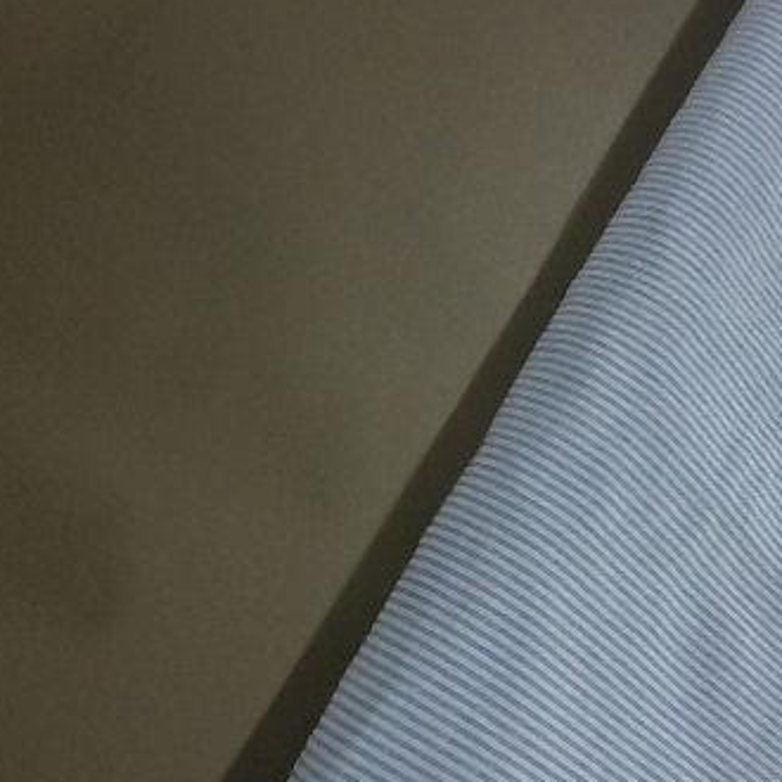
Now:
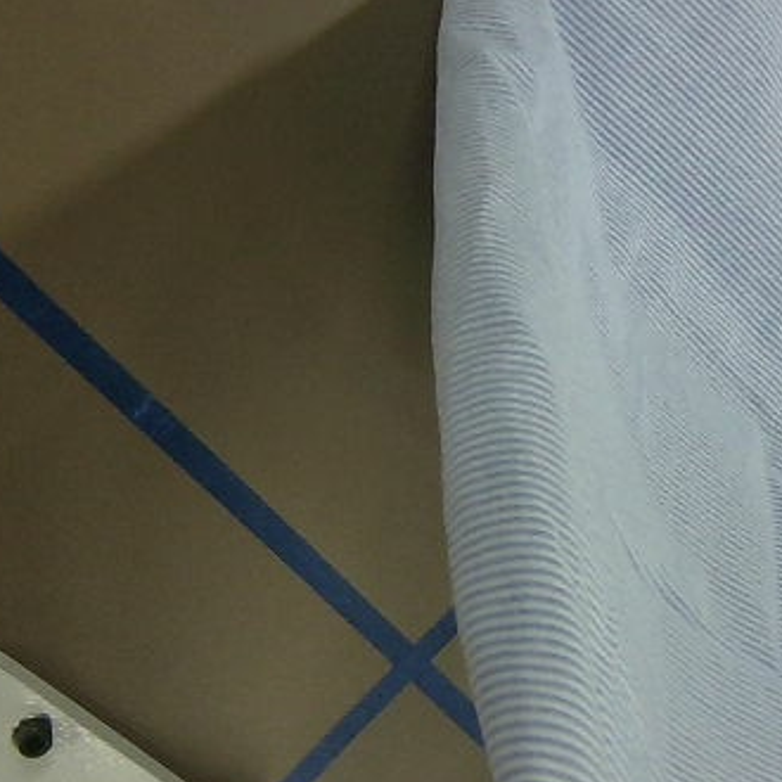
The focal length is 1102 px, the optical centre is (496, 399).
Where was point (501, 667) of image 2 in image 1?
moved
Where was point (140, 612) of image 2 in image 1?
out of view
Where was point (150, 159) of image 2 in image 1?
out of view
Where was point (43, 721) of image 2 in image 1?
out of view
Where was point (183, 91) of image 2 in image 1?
out of view
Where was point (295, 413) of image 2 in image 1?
out of view
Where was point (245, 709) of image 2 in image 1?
out of view
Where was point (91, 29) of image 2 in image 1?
out of view
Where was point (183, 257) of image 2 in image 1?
out of view
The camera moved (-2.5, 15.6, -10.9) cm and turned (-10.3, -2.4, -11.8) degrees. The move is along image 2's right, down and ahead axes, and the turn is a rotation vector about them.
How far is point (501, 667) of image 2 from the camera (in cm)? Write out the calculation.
Match in image 1: it moved, so can't triangulate
Estimated depth: about 19.2 cm
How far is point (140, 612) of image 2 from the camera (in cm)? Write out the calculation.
Match in image 1: out of view, so can't triangulate
Estimated depth: about 34.5 cm
